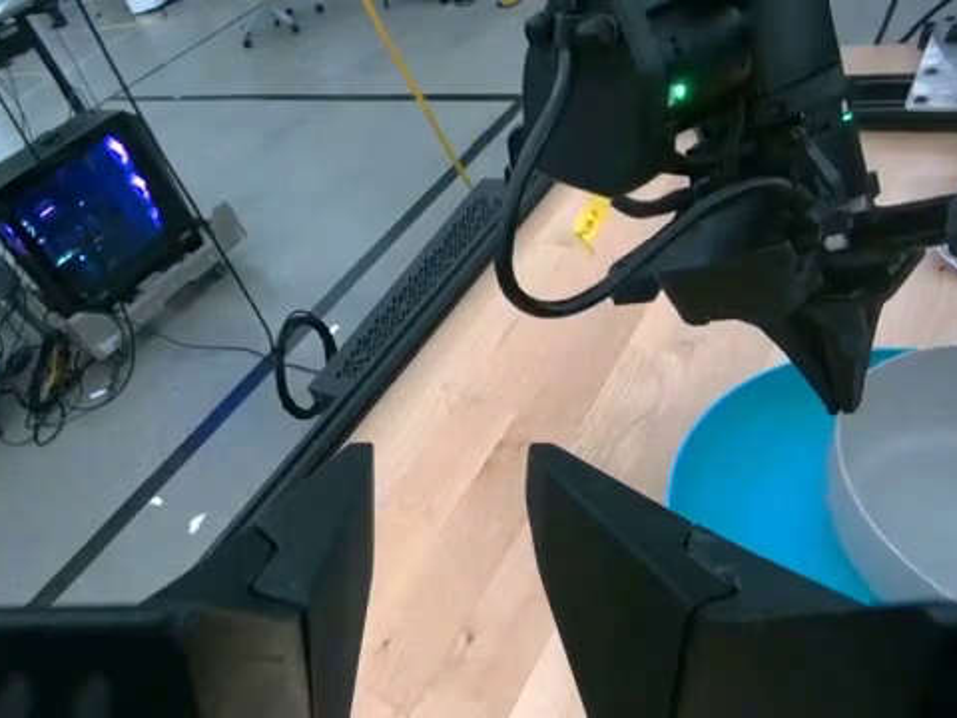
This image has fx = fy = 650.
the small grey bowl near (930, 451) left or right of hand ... right
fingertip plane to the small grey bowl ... 215 millimetres
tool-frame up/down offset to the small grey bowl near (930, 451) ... down 107 millimetres
